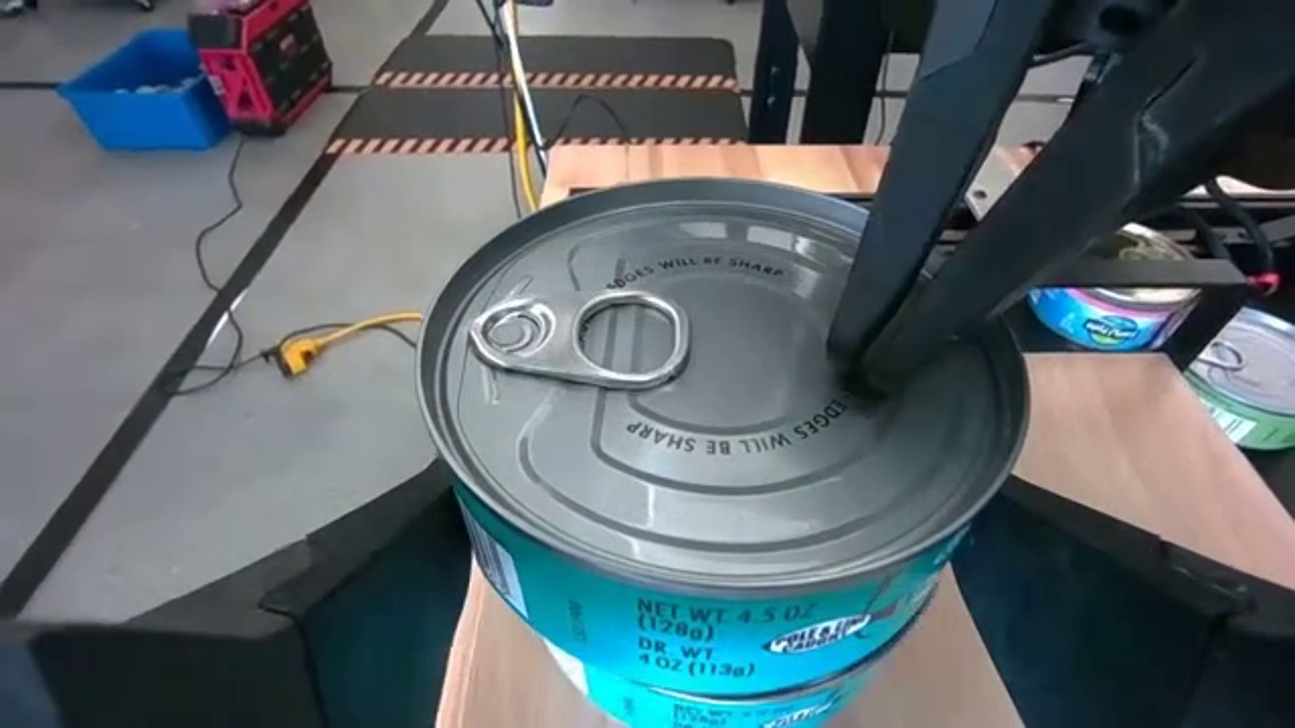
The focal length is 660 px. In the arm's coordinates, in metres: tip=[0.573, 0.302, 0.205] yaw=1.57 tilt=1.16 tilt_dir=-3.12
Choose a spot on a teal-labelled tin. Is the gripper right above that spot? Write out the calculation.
Teal-labelled tin: at (719, 466)
Where the gripper would land: (714, 485)
Offset right in the image ≈ -0.002 m
Offset up in the image ≈ -0.020 m, after correcting for the viewing angle (in raw pixels, the point is above the landing spot)
Image right, in the arm's axes = (cos(yaw), sin(yaw)) = (cos(1.57), sin(1.57)) = (0.001, 1.000)
Image up, in the arm's axes = (-sin(yaw), cos(yaw)) = (-1.000, 0.001)
Move = offset right * image right + offset up * image up = -0.002 * (0.001, 1.000) + (-0.020) * (-1.000, 0.001) = (0.020, -0.002) m
Target = tip + move = (0.573, 0.302) + (0.020, -0.002) = (0.593, 0.300) m
Distance to move = sqrt(0.020^2 + (-0.002)^2) = 0.02010 m
Lined up (within 0.02 m)? 0.02010 >= 0.02, so no
